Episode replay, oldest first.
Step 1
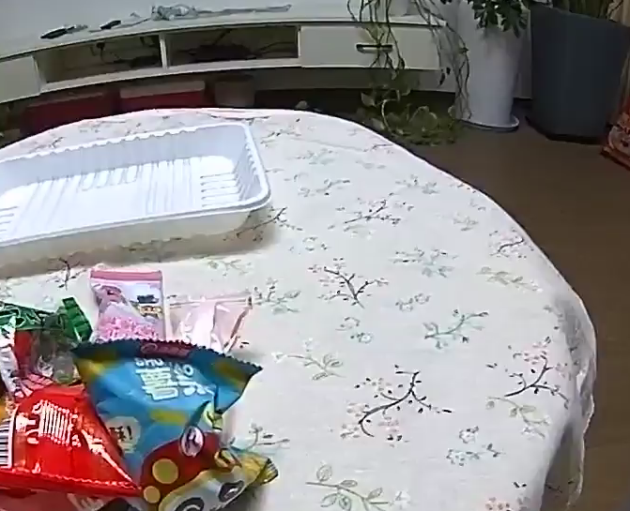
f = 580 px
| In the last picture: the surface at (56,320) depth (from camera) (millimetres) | 302 |
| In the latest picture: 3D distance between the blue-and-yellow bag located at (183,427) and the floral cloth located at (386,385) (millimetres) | 139 |
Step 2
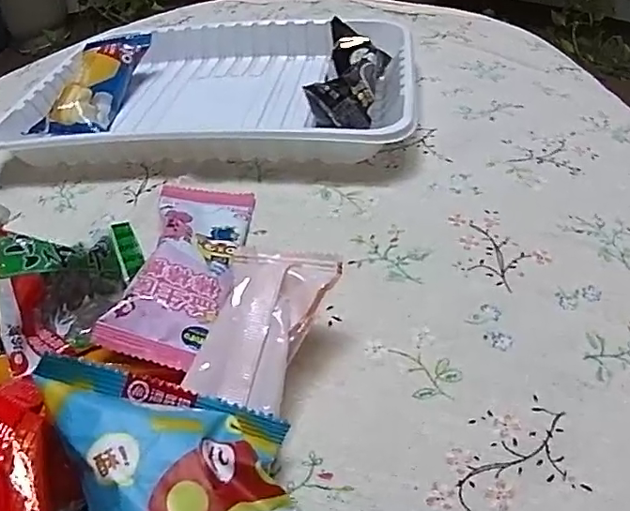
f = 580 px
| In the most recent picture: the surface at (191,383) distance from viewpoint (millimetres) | 200 |
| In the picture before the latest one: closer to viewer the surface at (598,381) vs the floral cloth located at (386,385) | floral cloth located at (386,385) |
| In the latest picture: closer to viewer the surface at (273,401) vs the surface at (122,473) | surface at (122,473) |
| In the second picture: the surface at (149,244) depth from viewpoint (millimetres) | 290 |
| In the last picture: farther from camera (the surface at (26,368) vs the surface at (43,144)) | surface at (43,144) |
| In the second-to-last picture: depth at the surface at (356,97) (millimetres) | 2336 |
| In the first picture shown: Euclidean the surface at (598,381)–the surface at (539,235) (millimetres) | 599 |
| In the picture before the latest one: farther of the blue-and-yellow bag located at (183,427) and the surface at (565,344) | surface at (565,344) |
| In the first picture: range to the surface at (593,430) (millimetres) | 942 |
